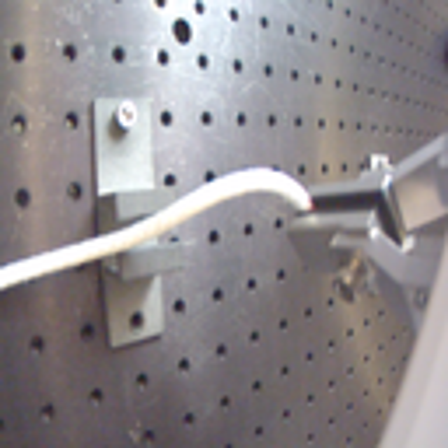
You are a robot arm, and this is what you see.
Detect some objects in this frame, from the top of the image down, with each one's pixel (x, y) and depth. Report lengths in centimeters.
silver screw: [127, 113]; 16.9 cm
metal bracket: [124, 152]; 17.2 cm

